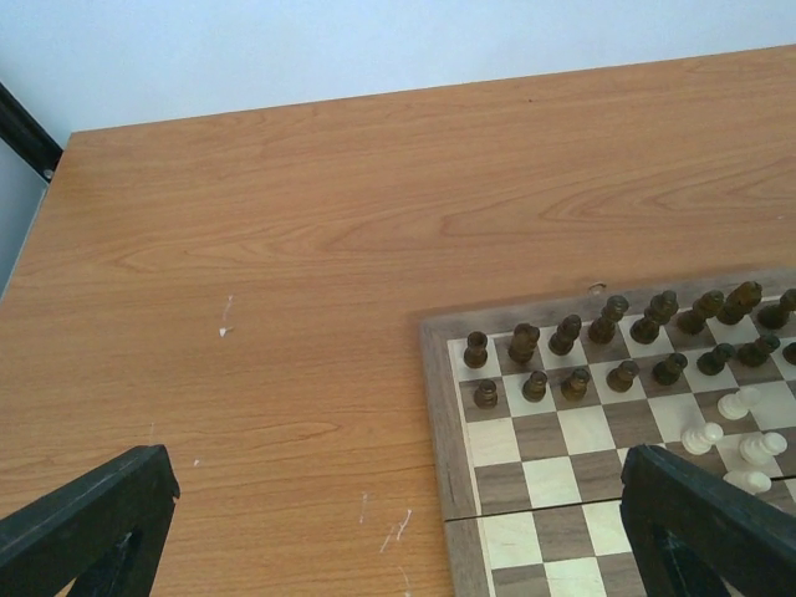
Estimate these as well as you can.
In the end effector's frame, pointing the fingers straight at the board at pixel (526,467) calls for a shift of 83 mm right and 155 mm down.
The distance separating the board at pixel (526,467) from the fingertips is 241 mm.
